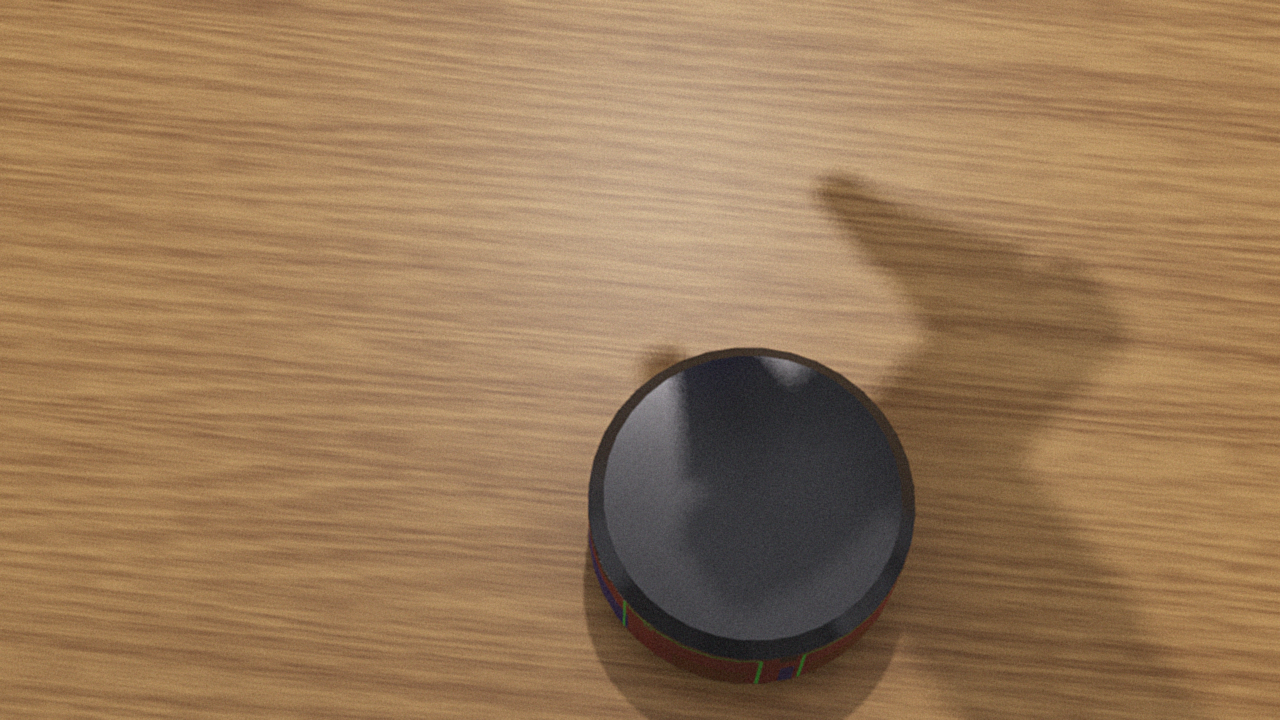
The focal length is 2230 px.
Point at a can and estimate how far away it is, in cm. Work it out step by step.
Position in the image: (749, 514)
Edges: (752, 348), (752, 683)
Size in pixels = 683 - 348 = 335 px
Actual size ~ 8.7 cm
Depth = focal length * actual size / size in pixels = 2230 * 8.7 / 335 = 57.9 cm
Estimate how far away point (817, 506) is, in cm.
57.5
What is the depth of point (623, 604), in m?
0.575
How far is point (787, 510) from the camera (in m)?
0.574
